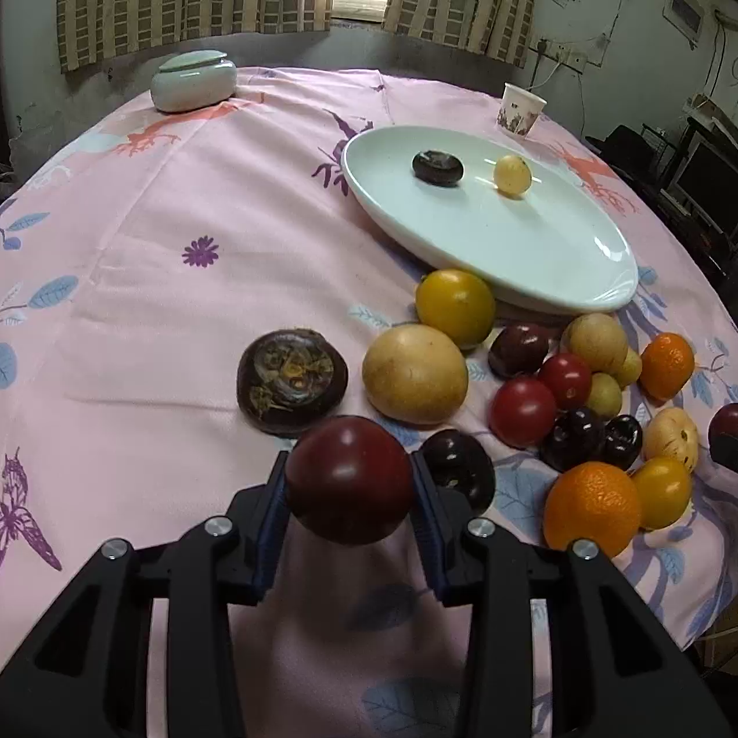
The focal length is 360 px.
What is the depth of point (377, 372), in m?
0.143
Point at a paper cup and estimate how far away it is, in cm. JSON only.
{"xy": [521, 109], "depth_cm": 38.6}
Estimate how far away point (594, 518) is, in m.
0.101
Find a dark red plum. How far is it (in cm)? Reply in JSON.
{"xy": [348, 491], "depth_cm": 9.0}
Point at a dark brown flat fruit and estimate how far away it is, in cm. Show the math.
Location: (291, 381)
Opposite edges: (243, 412), (333, 347)
Size in the image = sqrt((333 - 243)^2 + (412 - 347)^2) = 111 px
Actual size: about 4.5 cm
Distance = focal length * actual size / size in the image = 360 * 4.5 / 111 = 14.6 cm
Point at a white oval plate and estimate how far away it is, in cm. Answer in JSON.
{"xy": [522, 255], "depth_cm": 23.1}
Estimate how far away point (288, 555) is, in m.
0.115
